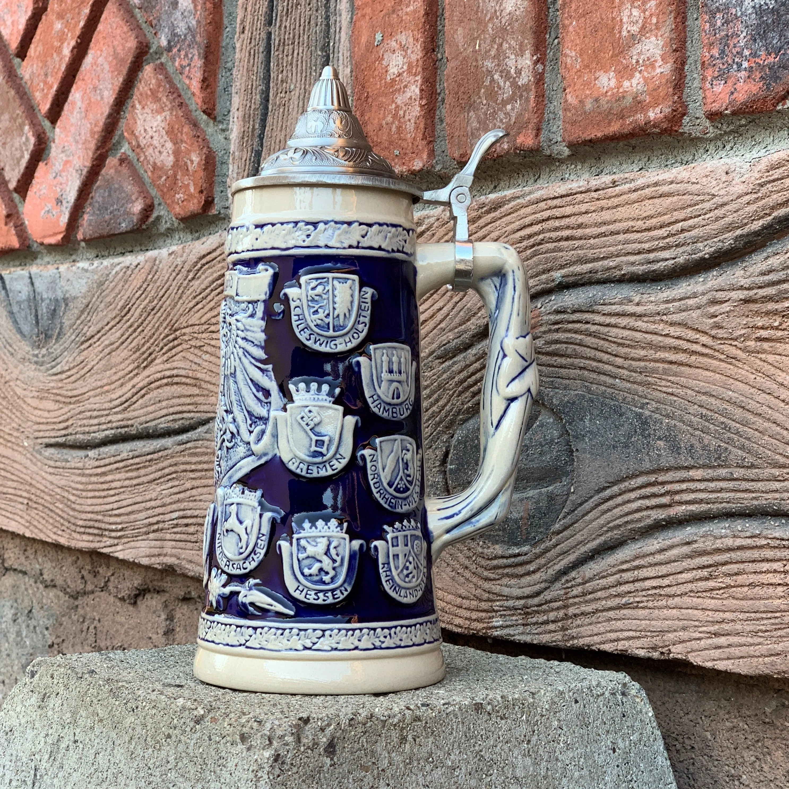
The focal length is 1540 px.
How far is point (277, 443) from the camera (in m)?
0.609
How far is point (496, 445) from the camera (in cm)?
62.6
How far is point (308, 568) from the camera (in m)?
0.601
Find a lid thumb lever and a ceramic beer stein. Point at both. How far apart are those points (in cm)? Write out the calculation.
Lid thumb lever: pixel (461, 209), depth ≈ 63.8 cm
Ceramic beer stein: pixel (345, 417), depth ≈ 60.9 cm
Offset across the image ≈ 9.8 cm
Depth offset = 63.8 − 60.9 = 2.9 cm
Straight-line distance = √(offset across the image² + depth offset²) = √(9.8² + 2.9²) = 10.2 cm
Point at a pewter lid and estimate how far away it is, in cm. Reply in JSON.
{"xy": [328, 147], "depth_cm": 62.4}
